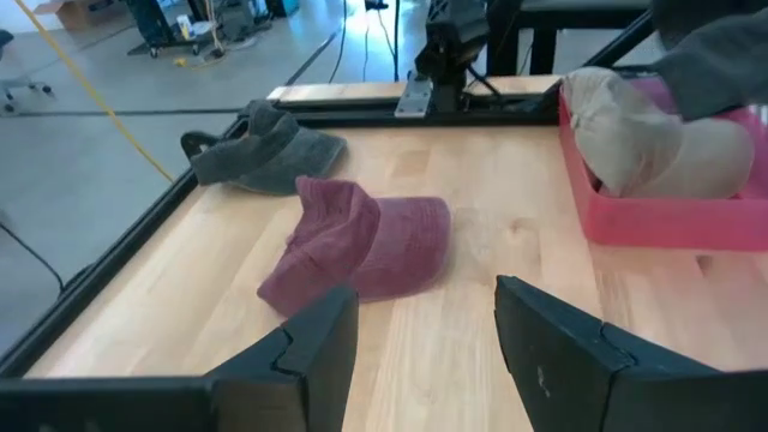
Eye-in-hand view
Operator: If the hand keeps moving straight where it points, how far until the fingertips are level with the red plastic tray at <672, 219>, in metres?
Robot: about 0.243 metres
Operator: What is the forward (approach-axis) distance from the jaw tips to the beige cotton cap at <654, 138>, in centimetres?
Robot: about 29.2 centimetres
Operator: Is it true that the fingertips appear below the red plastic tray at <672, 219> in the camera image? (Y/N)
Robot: Y
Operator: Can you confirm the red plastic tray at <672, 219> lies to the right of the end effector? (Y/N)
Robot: Y
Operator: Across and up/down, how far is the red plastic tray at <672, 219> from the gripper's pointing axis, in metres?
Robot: 0.255 metres to the right, 0.066 metres down
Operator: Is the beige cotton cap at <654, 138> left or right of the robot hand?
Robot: right
